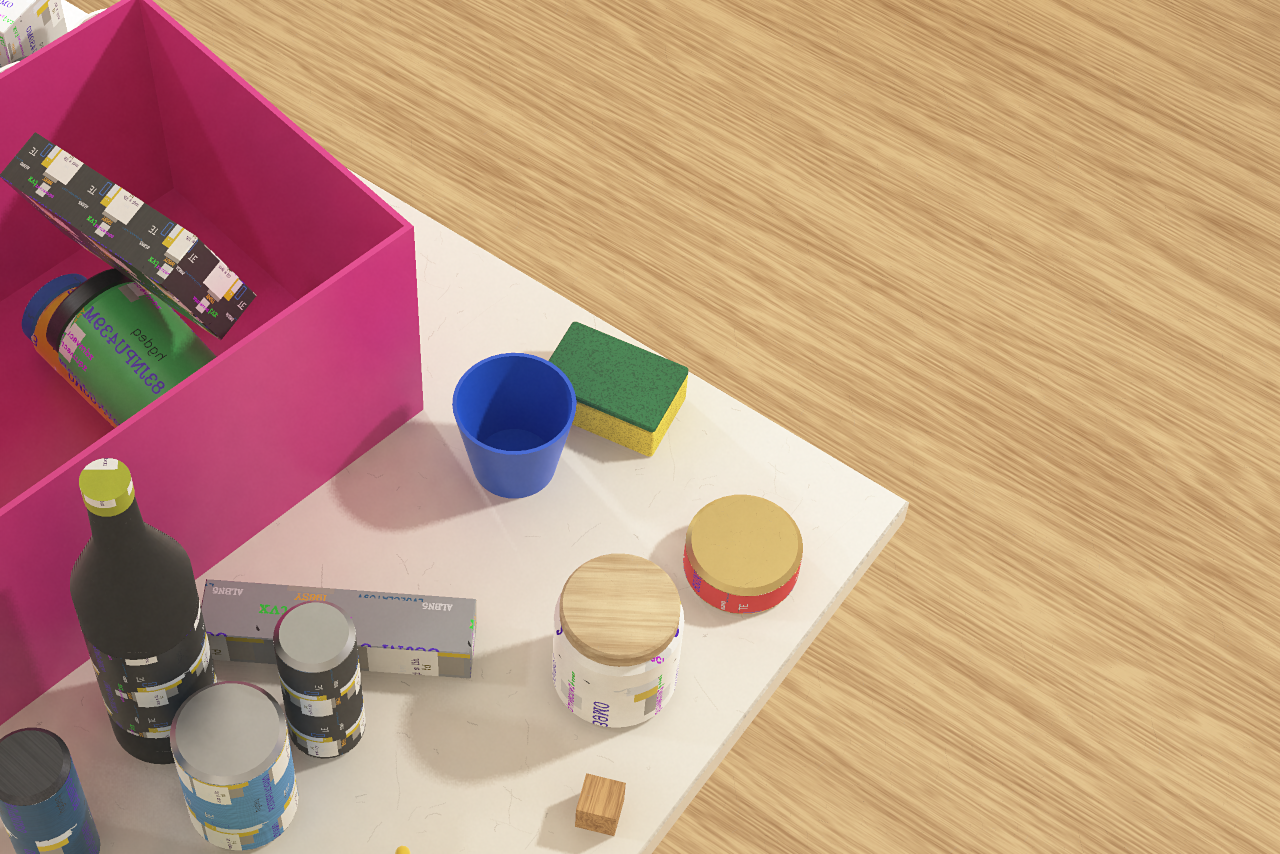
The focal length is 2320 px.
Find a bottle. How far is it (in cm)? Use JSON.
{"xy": [137, 615], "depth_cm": 142.6}
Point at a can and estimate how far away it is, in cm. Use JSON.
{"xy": [742, 554], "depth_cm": 166.0}
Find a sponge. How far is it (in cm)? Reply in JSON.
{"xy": [620, 387], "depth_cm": 173.1}
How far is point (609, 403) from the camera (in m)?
1.722
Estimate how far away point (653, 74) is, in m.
2.878
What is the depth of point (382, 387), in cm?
169.0
